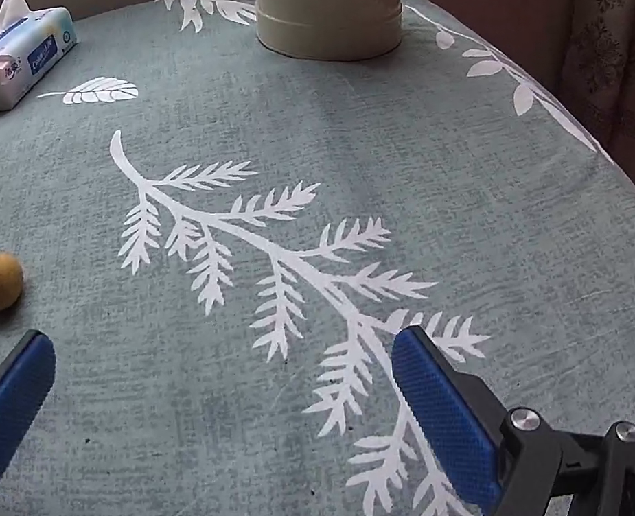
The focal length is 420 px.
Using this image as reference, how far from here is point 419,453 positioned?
0.130 metres

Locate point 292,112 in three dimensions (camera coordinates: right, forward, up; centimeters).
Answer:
(-1.3, 24.1, 8.6)

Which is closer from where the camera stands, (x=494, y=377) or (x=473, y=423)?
(x=473, y=423)

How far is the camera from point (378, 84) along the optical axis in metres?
0.264

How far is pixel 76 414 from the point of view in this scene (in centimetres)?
13.3

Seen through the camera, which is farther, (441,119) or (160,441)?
(441,119)

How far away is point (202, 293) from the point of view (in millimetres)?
168

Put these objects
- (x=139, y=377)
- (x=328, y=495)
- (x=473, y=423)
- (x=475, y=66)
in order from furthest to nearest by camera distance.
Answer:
(x=475, y=66)
(x=139, y=377)
(x=328, y=495)
(x=473, y=423)

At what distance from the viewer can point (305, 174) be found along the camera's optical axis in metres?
0.210

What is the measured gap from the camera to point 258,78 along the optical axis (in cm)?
26.5

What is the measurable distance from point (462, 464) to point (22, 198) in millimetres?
248

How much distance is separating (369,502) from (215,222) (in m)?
0.136

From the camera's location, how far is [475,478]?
0.241 feet

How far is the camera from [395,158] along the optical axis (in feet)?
0.720

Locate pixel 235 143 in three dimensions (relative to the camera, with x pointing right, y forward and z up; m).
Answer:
(-0.045, 0.225, 0.064)

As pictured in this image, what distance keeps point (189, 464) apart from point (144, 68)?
28.8 centimetres

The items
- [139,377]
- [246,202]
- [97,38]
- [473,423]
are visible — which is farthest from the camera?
[97,38]

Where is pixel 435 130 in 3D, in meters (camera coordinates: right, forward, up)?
(0.071, 0.233, 0.071)

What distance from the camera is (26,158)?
220 mm

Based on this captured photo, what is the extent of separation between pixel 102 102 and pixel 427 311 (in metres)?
0.252

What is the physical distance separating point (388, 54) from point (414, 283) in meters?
0.209

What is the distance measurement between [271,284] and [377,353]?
0.052 metres

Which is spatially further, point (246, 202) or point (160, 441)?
point (246, 202)
